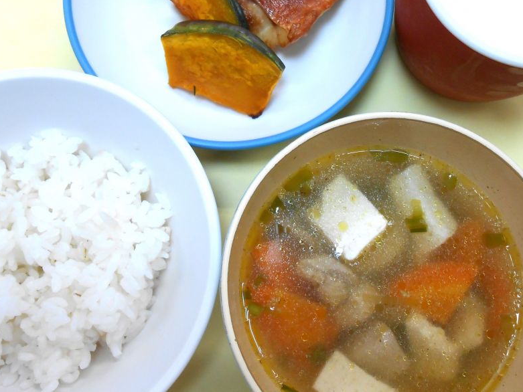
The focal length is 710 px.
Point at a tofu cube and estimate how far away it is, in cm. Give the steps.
Location: (429, 207)
Edges: (404, 170), (440, 244)
Apparent size = √((440 − 404)² + (244 − 170)²) = 82 px
True size ≈ 3.2 cm
Depth = focal length × true size ÷ apparent size = 710 × 3.2 ÷ 82 = 27.7 cm
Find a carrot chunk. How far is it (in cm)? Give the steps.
Location: (434, 288)
Edges: (392, 298), (474, 278)
Apparent size = √((474 − 392)² + (298 − 278)²) = 84 px
True size ≈ 3.2 cm
Depth = focal length × true size ÷ apparent size = 710 × 3.2 ÷ 84 = 27.0 cm
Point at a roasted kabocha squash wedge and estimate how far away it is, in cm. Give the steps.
Location: (221, 64)
Edges: (161, 37), (274, 87)
Apparent size = √((274 − 161)² + (87 − 37)²) = 124 px
True size ≈ 4.9 cm
Depth = focal length × true size ÷ apparent size = 710 × 4.9 ÷ 124 = 28.1 cm
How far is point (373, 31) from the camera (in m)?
0.286
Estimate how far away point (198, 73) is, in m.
0.290
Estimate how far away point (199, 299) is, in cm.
24.4
